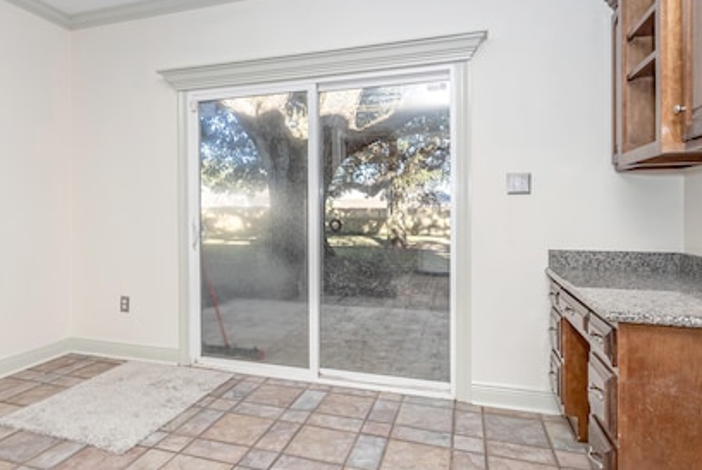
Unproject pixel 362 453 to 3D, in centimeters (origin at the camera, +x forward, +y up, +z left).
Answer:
(222, -103, -4)

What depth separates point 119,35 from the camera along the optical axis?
3.45 metres

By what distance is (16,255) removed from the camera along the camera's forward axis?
3145 millimetres

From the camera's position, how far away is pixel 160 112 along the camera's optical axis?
337cm

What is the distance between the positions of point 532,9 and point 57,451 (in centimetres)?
338

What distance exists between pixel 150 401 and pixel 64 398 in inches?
21.0

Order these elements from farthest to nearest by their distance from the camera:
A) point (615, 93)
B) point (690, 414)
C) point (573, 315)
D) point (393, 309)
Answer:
point (393, 309), point (615, 93), point (573, 315), point (690, 414)

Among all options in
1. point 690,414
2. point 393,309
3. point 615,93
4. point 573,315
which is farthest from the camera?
point 393,309

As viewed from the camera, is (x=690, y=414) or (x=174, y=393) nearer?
(x=690, y=414)

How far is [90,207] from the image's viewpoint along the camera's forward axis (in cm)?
354

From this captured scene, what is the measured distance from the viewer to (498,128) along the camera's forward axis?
2.81 m

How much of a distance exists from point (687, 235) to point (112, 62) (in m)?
3.90

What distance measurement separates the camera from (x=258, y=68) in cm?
311

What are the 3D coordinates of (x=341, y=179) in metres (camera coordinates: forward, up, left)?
(3.08, 0.36, 0.08)

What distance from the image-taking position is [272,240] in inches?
127

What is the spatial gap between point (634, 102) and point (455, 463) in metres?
1.82

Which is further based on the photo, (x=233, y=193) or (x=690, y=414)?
(x=233, y=193)

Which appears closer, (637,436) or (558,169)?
(637,436)

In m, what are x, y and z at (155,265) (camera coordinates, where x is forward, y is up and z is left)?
(3.41, -0.23, 1.48)

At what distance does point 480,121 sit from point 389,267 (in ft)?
3.38

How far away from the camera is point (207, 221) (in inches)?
132

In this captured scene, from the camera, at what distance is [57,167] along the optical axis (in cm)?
350

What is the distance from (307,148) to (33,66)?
2.17 m
